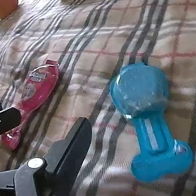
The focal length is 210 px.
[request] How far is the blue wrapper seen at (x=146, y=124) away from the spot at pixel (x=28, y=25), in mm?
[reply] 302 millimetres
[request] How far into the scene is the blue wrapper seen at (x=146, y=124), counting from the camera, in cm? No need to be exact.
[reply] 13 centimetres
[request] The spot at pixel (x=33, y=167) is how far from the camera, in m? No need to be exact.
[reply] 0.08 metres
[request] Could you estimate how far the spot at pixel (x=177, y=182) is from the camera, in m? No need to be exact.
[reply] 0.11 metres
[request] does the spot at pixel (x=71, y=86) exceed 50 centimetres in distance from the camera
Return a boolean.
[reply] false
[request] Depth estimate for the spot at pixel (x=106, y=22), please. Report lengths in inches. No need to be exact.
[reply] 10 inches
